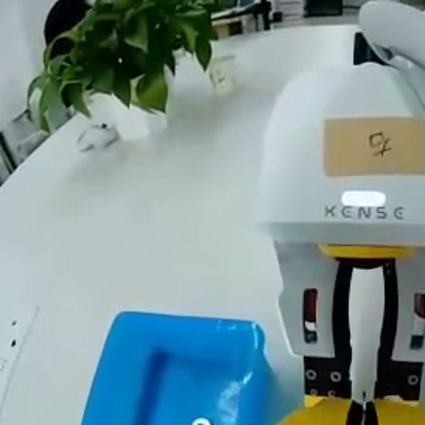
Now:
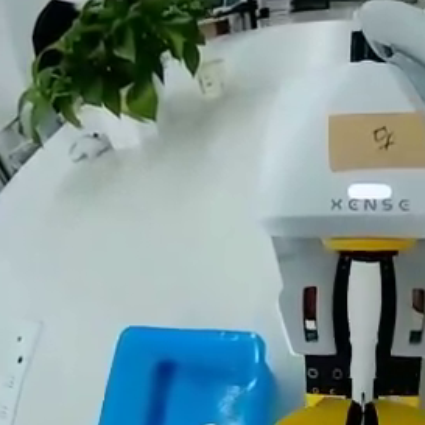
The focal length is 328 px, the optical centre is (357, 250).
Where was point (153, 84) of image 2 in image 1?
[164, 76]
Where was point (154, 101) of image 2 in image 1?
[165, 93]
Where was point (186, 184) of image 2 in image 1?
[192, 175]
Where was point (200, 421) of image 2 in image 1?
[191, 414]
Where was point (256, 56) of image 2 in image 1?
[267, 56]
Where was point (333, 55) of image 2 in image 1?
[342, 58]
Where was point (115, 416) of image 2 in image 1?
[103, 404]
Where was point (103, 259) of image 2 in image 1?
[104, 246]
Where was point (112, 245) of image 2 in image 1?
[114, 233]
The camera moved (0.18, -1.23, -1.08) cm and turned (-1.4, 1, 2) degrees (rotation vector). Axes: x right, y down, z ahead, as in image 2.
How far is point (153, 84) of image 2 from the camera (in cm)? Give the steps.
Match in image 1: (164, 76)
Lens distortion: too large to triangulate
Depth by eye ~ 39.8 cm
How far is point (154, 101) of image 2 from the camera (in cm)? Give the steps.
Match in image 1: (165, 93)
Lens distortion: too large to triangulate
Depth by eye ~ 41.4 cm
